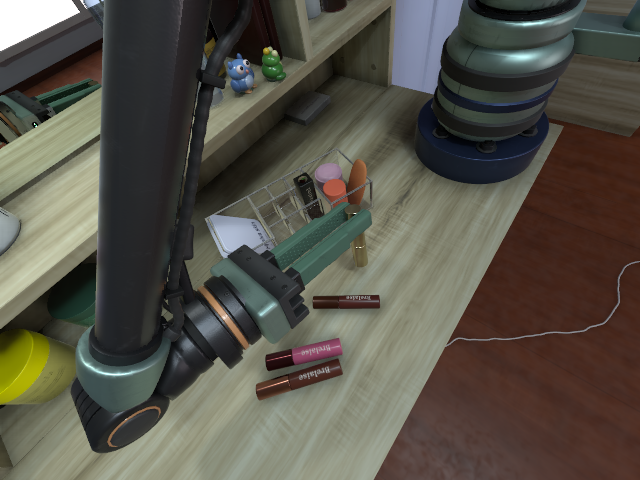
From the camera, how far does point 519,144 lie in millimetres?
387

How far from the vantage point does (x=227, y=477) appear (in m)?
0.278

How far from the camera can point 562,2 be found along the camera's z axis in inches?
10.86

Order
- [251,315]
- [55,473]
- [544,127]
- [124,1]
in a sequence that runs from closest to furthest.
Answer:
1. [124,1]
2. [251,315]
3. [55,473]
4. [544,127]

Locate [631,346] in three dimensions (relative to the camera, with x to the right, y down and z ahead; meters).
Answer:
(0.984, 0.337, 0.914)

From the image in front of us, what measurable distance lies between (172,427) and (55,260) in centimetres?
20.4

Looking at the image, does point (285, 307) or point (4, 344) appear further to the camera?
point (4, 344)

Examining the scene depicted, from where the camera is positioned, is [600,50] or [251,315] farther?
[600,50]

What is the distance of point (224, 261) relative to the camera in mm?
253

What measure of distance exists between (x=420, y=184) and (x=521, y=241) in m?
0.982

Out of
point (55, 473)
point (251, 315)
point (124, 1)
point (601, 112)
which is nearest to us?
point (124, 1)

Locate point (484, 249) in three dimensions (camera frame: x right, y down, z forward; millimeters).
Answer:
(207, 12, 363)

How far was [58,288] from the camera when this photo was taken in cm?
36.8

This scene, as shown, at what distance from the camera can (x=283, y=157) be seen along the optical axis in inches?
20.32

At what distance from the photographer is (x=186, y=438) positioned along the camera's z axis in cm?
30.1

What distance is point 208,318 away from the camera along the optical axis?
197mm

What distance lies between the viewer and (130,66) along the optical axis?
96mm

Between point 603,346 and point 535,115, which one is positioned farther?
point 603,346

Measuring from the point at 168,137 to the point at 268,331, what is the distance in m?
0.149

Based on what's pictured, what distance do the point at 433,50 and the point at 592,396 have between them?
125.2 cm

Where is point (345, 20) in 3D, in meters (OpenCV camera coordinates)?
(0.038, -0.326, 0.430)

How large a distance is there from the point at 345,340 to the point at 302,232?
140mm

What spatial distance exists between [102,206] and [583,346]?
129.5 cm
